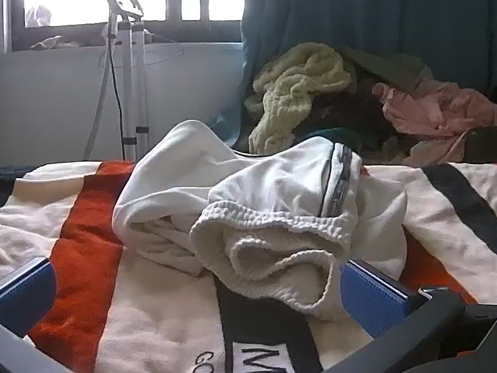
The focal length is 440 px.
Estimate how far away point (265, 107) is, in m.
1.633
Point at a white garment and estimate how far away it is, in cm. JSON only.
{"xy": [275, 226], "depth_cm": 50.8}
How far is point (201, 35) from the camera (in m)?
1.997
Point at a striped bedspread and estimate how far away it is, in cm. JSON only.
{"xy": [128, 317], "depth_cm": 41.6}
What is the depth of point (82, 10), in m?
2.005
